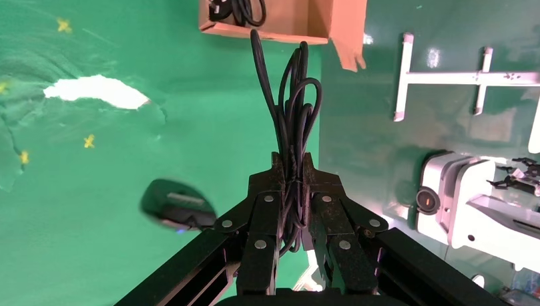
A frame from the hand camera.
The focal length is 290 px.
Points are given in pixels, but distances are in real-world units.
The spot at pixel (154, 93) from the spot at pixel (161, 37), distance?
6.7 centimeters
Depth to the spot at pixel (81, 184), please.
34.5 centimeters
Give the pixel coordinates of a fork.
no fork visible
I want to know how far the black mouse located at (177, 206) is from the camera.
41.0 centimeters
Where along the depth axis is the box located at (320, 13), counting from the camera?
44.1 centimeters
